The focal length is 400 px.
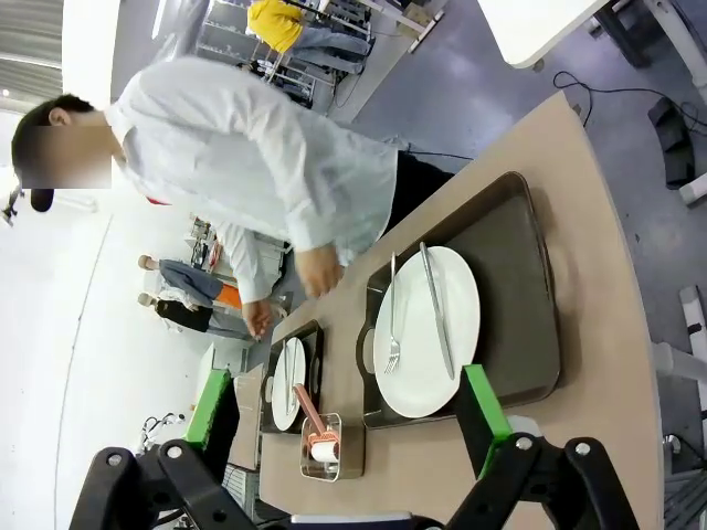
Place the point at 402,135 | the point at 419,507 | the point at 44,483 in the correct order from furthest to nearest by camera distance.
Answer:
the point at 44,483 > the point at 402,135 > the point at 419,507

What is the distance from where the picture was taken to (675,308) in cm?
88.0

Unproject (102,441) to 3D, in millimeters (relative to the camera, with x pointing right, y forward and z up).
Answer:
(-3043, 3848, -2039)

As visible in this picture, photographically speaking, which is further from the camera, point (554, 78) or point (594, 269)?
point (554, 78)

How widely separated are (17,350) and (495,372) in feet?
17.573

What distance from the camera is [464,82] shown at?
7.009 ft

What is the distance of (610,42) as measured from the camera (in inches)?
47.19

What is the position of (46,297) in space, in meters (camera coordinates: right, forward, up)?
(-3.927, 4.038, -0.326)

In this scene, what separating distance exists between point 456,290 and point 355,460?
13.99 inches

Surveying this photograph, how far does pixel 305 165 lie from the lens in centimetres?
71.2

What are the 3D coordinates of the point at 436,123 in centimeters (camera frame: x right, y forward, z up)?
(50.6, 231.1, 91.5)

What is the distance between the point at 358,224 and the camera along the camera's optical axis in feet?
2.894

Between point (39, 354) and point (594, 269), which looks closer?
point (594, 269)

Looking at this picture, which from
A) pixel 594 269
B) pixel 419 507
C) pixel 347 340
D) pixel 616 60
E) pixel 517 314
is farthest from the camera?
pixel 616 60

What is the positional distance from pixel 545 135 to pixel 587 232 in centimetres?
16.4

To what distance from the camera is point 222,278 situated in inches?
194.88

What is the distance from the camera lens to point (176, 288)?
451.9 centimetres

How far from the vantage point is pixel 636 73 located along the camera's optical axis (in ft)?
3.552

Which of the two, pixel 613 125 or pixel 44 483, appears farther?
pixel 44 483

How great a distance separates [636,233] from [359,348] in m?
0.974

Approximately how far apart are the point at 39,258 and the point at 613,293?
19.043ft

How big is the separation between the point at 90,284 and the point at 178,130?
16.120 ft

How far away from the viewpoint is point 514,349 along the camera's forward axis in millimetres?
442
